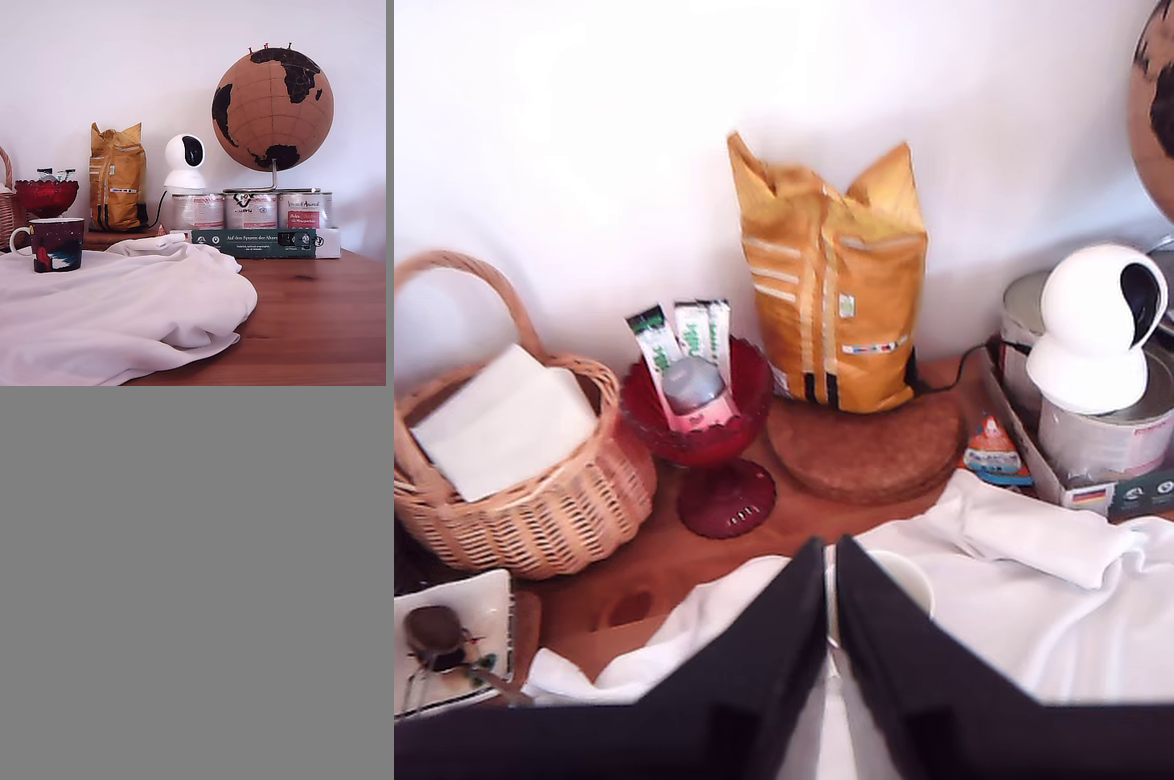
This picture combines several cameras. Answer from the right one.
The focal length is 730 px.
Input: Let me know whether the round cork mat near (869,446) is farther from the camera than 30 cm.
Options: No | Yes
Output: Yes
